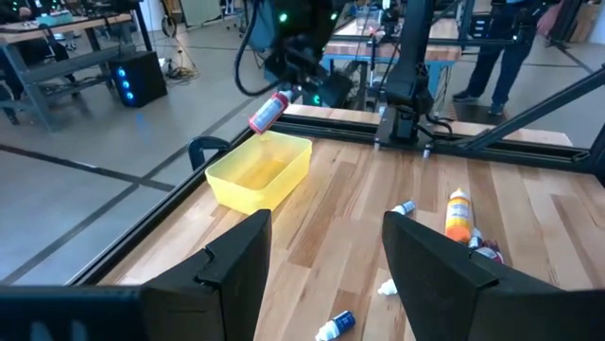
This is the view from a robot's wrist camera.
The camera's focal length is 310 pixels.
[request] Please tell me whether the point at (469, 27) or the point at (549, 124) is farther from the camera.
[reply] the point at (549, 124)
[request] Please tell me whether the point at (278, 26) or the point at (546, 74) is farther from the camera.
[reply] the point at (546, 74)
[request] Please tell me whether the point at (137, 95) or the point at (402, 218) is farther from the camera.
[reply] the point at (137, 95)
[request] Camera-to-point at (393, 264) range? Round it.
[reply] 10 centimeters
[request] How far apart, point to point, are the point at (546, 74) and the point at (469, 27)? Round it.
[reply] 315 centimeters
